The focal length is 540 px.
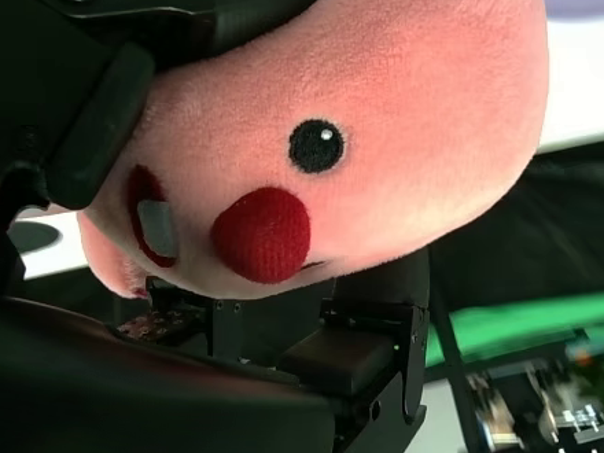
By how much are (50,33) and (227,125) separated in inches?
0.95

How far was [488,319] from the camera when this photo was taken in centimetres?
75.5

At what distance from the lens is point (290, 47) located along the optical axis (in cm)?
8.0

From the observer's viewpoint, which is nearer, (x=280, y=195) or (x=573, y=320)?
(x=280, y=195)

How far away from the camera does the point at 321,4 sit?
8.2 centimetres

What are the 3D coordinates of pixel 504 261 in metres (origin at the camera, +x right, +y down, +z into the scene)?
(0.284, 0.049, 0.738)

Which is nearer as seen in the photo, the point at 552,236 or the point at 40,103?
the point at 40,103

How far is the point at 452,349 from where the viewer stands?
75.7 centimetres

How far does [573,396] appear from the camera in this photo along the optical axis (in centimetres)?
412.2

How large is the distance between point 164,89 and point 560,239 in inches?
30.51

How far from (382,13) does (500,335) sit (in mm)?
856

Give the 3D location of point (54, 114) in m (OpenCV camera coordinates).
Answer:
(-0.028, -0.013, 0.064)

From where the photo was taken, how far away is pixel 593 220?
753 millimetres

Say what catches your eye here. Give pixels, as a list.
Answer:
- doll (372, 120)

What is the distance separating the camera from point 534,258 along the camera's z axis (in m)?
0.742

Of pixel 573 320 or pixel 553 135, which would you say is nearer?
pixel 553 135

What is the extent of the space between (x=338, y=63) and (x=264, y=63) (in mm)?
11

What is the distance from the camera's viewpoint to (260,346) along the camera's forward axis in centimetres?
78.1
